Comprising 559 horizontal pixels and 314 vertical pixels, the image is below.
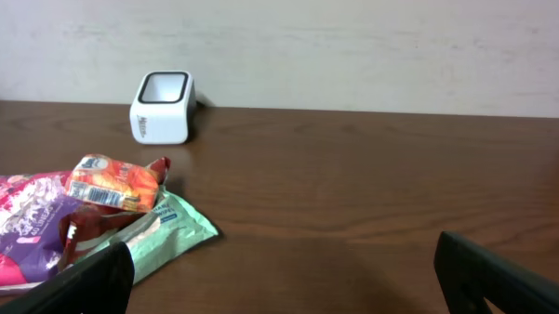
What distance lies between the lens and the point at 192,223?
289mm

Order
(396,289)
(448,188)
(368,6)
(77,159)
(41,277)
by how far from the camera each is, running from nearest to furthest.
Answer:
(41,277)
(396,289)
(448,188)
(77,159)
(368,6)

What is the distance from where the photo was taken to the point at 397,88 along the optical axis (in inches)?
22.67

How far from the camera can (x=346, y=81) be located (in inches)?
22.53

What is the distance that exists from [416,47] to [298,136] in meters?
0.27

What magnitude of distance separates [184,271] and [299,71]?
41.3cm

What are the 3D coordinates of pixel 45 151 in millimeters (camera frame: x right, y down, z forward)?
(-361, -8, 456)

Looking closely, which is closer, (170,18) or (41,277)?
(41,277)

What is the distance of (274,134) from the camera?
515mm

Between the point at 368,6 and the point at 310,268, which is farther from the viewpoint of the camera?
the point at 368,6

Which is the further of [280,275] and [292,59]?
[292,59]

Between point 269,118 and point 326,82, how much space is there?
0.423 ft

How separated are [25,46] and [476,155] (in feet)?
2.70

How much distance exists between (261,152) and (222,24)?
0.25 metres

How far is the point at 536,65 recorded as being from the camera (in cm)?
54.1

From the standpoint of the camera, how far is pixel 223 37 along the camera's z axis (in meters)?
0.54

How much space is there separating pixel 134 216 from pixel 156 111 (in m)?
0.22

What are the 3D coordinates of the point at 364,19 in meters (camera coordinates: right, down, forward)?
(0.145, -0.235, 0.514)

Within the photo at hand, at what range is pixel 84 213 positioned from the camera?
0.25m

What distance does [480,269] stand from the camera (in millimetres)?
75

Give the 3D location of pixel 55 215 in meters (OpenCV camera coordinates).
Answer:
(-0.197, 0.052, 0.261)

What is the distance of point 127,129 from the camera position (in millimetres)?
522

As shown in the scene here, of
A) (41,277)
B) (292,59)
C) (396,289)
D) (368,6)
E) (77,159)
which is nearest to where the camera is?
(41,277)
